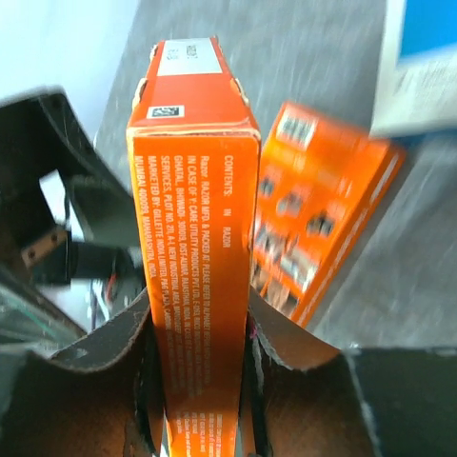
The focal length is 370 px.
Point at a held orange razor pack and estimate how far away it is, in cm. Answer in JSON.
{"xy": [193, 238], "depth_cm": 7.6}
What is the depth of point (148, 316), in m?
0.099
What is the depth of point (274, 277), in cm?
28.2
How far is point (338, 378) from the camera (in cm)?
3.8
